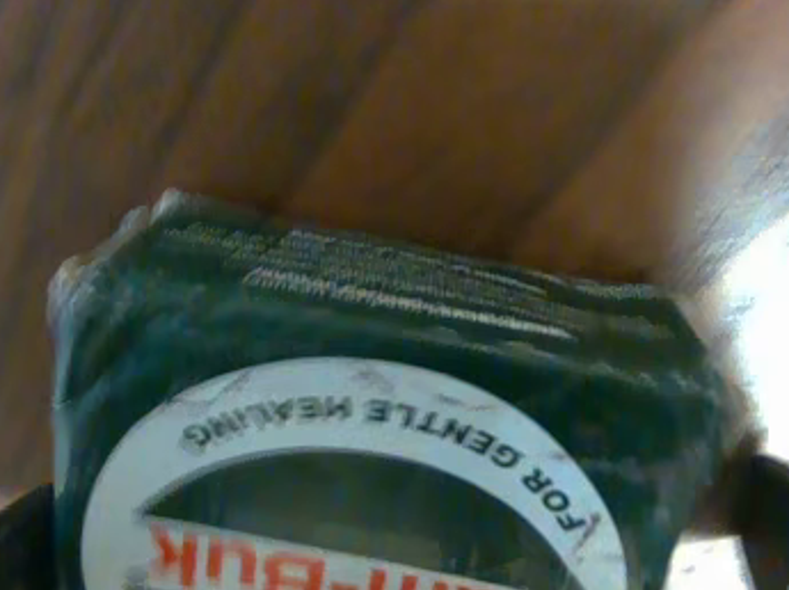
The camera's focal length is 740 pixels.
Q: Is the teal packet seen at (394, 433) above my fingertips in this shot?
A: yes
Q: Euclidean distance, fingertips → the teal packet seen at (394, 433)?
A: 32 millimetres
